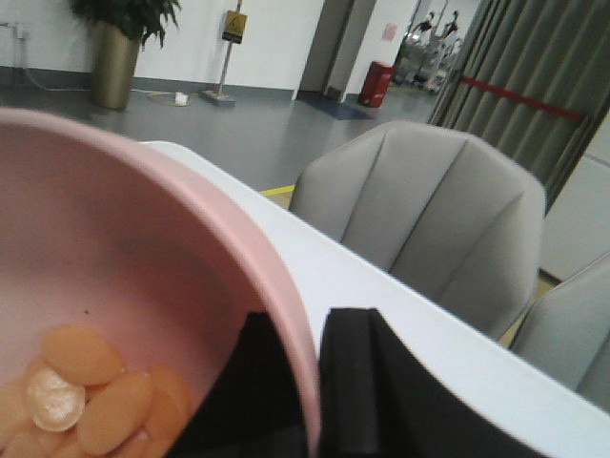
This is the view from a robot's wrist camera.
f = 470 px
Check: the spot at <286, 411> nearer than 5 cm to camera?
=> No.
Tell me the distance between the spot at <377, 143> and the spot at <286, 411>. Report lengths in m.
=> Around 0.907 m, point to point.
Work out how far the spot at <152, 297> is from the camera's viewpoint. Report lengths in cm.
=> Approximately 15.0 cm.
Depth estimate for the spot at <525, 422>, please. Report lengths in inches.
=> The spot at <525, 422> sits about 19.1 in away.
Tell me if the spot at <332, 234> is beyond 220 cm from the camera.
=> No.
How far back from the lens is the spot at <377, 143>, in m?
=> 0.958 m or so.
